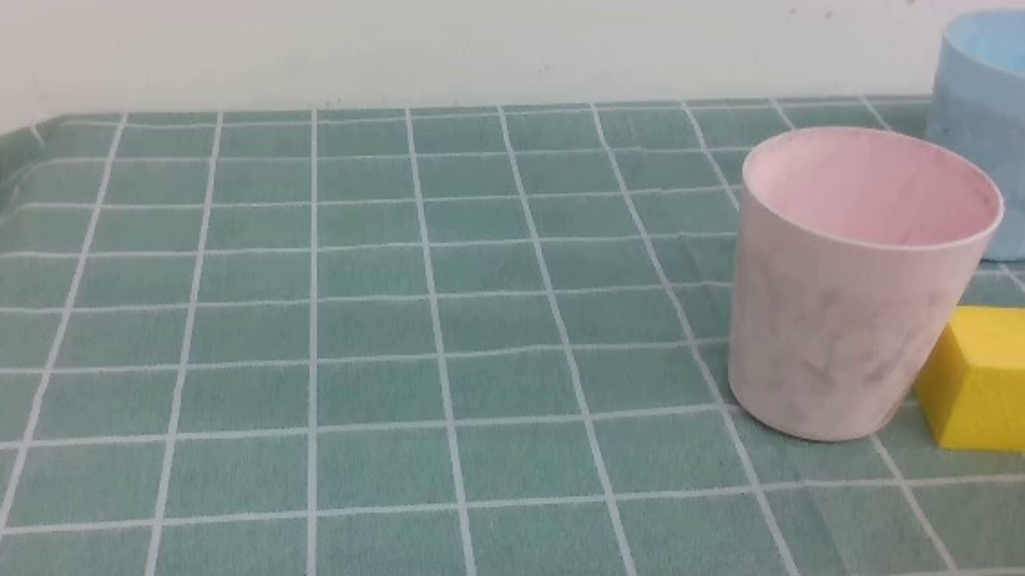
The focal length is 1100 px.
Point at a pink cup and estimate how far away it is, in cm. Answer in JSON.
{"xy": [866, 225], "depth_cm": 38.2}
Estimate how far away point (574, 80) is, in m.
0.605
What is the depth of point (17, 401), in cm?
39.8
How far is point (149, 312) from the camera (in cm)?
44.4
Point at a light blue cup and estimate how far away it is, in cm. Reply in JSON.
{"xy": [978, 95], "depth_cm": 43.8}
